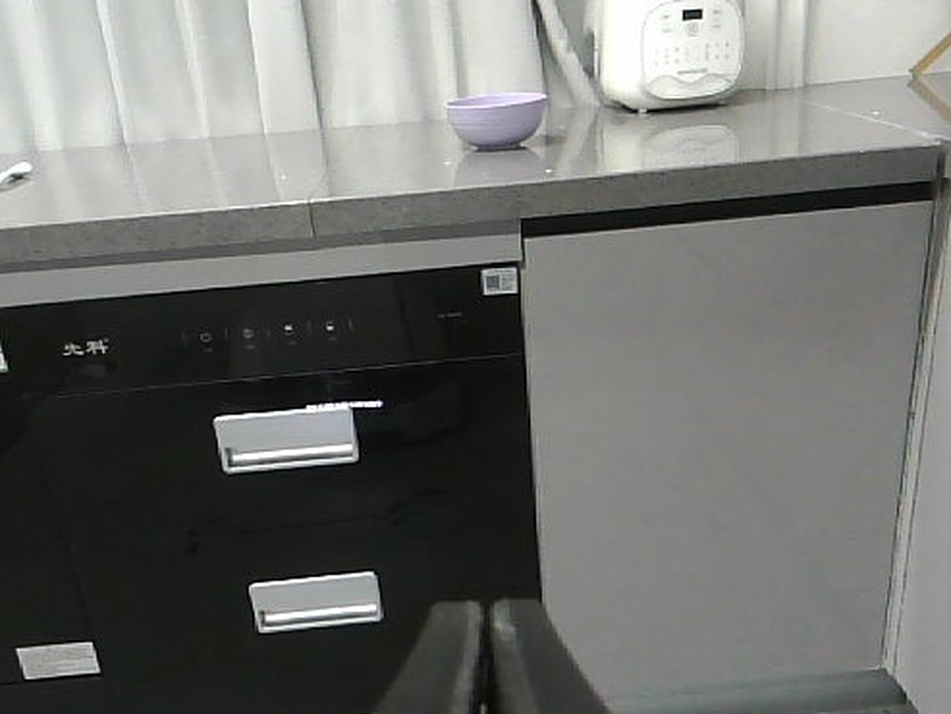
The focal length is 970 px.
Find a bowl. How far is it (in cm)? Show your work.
Pixel: (496, 120)
Edge pixels: (452, 126), (542, 115)
Size in the image = √((542 - 452)² + (126 - 115)²) = 91 px
Real size ≈ 11.5 cm
Distance = focal length × real size / size in the image = 970 × 11.5 / 91 = 122.6 cm
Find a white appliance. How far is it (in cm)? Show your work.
Pixel: (672, 53)
Edge pixels: (597, 54), (743, 54)
Size in the image = 743 - 597 = 146 px
Real size ≈ 22.7 cm
Distance = focal length × real size / size in the image = 970 × 22.7 / 146 = 150.8 cm
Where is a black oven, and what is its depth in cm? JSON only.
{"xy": [265, 471], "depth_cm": 119.0}
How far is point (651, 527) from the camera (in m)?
1.247
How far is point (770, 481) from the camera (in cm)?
122.4
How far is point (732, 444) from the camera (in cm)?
119.9
